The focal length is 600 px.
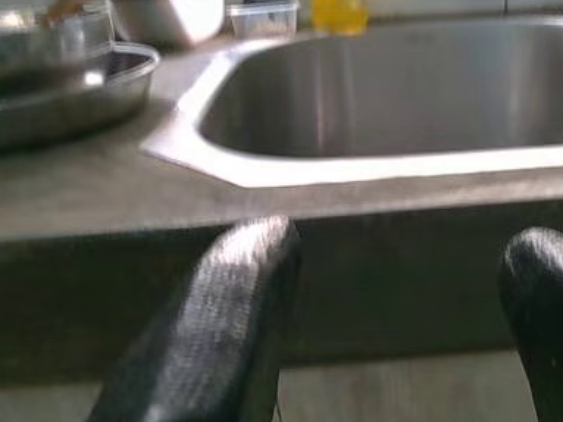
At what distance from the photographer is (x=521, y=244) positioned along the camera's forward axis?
88 millimetres

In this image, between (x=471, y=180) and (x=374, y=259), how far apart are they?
0.177ft

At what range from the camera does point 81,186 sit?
0.295 metres

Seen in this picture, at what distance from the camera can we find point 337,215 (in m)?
0.233

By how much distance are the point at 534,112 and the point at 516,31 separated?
9.8cm

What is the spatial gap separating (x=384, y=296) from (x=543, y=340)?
0.167 m

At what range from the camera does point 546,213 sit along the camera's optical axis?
0.223 meters

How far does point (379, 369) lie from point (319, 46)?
48.3cm

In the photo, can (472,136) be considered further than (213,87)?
Yes

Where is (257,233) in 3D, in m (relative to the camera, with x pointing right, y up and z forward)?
(-0.003, -0.003, 0.088)

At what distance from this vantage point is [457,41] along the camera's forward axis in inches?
27.12

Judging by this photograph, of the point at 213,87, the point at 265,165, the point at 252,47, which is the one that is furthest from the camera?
the point at 252,47

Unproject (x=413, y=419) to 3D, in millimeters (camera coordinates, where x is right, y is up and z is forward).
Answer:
(66, -105, 298)

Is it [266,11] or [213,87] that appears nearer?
[213,87]

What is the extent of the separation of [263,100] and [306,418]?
1.293 feet

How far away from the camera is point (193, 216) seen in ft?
0.813

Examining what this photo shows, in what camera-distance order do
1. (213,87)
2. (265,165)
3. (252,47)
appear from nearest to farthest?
(265,165)
(213,87)
(252,47)

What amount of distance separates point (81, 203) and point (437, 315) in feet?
0.531

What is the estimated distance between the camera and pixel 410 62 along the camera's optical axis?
27.64 inches

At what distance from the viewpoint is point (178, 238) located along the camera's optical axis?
0.242 meters

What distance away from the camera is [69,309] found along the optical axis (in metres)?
0.259

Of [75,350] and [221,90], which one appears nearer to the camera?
[75,350]

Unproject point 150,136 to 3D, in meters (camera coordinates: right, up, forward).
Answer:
(-0.074, 0.043, 0.356)
